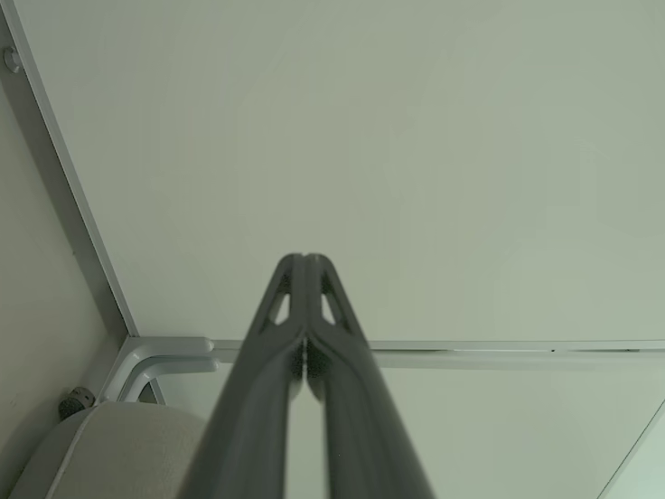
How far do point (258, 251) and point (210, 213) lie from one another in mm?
109

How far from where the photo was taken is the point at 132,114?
24.47 inches

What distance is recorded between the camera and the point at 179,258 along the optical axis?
2.563 feet

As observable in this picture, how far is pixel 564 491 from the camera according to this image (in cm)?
122.0

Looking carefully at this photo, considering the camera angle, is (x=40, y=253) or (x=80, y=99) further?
(x=40, y=253)

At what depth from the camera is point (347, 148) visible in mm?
654

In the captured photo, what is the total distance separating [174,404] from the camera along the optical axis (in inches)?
41.71

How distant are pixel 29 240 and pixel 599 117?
86.8 centimetres

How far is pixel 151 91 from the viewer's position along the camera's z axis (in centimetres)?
60.2

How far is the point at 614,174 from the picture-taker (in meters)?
0.663

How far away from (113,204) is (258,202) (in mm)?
250

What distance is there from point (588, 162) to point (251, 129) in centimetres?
48.3

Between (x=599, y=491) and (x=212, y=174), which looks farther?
(x=599, y=491)

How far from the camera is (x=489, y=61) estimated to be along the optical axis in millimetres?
575

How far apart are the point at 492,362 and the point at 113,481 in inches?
28.27

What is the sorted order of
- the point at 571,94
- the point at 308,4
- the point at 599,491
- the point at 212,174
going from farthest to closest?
the point at 599,491, the point at 212,174, the point at 571,94, the point at 308,4

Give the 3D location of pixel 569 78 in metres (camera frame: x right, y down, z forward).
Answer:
(0.303, -0.220, 0.584)

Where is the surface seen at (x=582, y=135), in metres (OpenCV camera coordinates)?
(0.341, -0.157, 0.628)

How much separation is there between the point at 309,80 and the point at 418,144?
0.180m

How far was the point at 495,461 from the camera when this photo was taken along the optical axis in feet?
3.775

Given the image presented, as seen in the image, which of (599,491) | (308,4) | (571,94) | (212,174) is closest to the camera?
(308,4)

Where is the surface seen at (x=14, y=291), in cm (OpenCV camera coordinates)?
(-49.5, 6.6, 64.5)

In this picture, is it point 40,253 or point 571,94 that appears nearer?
point 571,94
